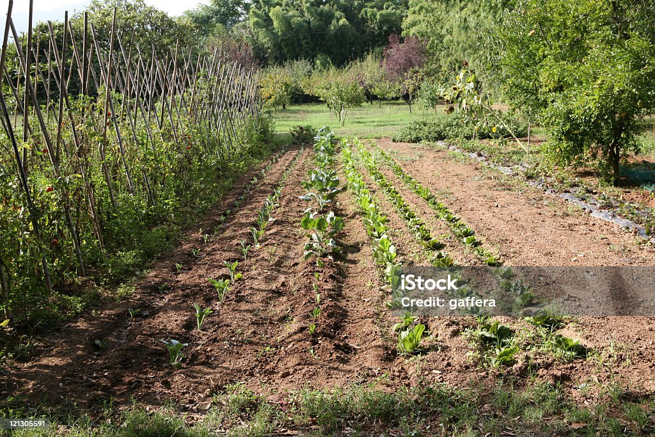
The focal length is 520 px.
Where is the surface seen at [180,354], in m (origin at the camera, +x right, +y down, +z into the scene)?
(-1.14, 1.05, 3.99)

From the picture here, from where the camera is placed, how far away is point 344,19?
5419cm

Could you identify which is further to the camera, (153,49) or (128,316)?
(153,49)

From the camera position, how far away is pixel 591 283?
508cm

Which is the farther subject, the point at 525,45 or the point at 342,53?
the point at 342,53

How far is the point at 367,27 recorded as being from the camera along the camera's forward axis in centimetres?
5516

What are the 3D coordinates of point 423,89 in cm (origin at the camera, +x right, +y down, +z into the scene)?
(466, -623, 2498)

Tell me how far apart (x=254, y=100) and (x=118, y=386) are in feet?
55.9

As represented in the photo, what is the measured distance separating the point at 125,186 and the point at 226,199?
2.13 m

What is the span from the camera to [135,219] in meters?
6.72

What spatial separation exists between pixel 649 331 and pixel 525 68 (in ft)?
27.9

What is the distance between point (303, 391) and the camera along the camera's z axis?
3531mm

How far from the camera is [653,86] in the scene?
816cm

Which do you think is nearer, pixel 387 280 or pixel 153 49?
pixel 387 280

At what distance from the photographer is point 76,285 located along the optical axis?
5.29 metres

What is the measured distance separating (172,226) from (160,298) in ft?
7.73

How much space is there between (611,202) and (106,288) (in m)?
7.45

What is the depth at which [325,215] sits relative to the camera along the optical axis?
25.9ft

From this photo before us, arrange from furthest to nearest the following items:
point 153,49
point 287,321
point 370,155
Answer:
1. point 370,155
2. point 153,49
3. point 287,321

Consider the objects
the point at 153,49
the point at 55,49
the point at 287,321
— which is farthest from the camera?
the point at 153,49

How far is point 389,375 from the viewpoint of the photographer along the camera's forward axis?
379 centimetres

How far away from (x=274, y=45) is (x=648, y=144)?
4650cm

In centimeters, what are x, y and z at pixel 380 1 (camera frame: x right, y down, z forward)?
(621, -2519, 5991)
